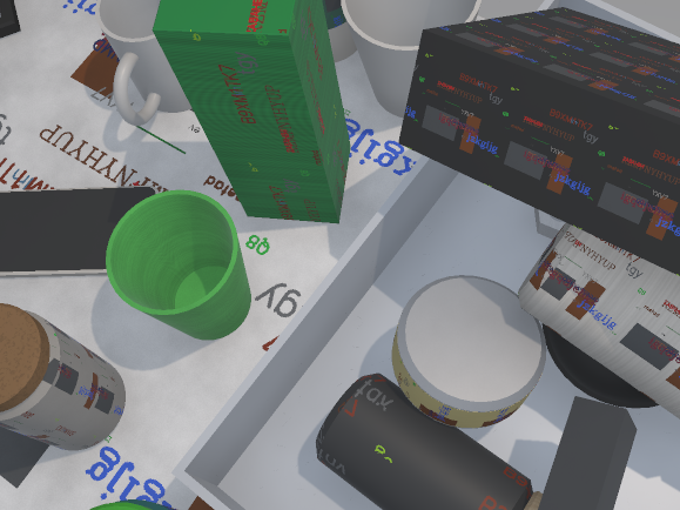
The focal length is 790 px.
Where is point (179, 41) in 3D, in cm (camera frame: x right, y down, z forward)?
(-7.9, -10.5, 39.1)

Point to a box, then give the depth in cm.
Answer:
(261,84), 41.5 cm

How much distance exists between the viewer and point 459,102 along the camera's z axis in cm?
39.7

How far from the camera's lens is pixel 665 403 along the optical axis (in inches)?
16.42

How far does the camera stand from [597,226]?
368 millimetres

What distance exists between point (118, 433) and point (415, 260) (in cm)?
23.1

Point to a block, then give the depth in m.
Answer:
(585, 477), 0.399 m

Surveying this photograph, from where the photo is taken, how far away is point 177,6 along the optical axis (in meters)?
0.388

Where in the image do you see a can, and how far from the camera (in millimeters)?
(468, 351), 440 millimeters

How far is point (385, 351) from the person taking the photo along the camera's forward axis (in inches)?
20.60

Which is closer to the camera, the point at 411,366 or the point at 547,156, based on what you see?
the point at 547,156

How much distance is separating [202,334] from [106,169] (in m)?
0.170

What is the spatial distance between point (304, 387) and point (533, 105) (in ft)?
0.802

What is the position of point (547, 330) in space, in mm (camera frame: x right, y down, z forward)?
(128, 47, 487)

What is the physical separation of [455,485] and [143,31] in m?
0.412

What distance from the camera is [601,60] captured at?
1.323 feet

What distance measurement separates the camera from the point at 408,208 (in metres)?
0.514

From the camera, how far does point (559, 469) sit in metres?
0.407

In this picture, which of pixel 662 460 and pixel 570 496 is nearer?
pixel 570 496
